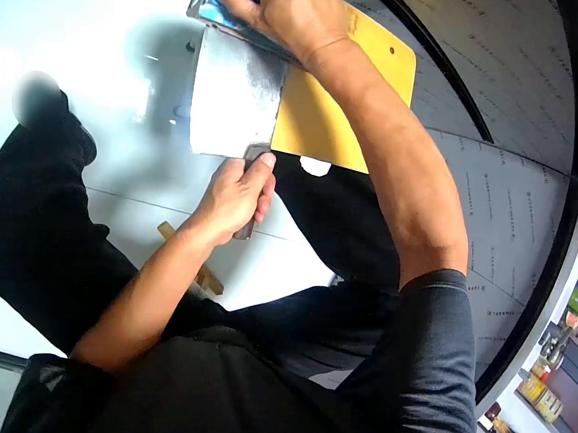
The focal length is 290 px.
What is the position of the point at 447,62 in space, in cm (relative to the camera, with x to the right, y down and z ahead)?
(35.5, -31.6, 47.6)

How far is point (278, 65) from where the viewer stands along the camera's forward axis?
0.33m

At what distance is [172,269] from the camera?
0.980ft

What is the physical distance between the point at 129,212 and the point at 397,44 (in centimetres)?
75.6

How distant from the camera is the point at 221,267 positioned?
969 millimetres

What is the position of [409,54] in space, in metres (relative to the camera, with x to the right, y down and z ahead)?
(0.242, -0.293, 0.441)

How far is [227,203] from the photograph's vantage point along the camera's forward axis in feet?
1.00

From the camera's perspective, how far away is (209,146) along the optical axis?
1.041 feet

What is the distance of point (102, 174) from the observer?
0.62 meters

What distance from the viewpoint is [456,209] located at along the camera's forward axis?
0.793 feet

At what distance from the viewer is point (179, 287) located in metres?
0.31

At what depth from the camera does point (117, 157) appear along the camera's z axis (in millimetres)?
619

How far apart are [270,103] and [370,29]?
0.24 meters

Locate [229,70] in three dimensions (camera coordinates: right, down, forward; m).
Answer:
(-0.061, -0.169, 0.297)

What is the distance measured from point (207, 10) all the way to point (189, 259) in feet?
0.95
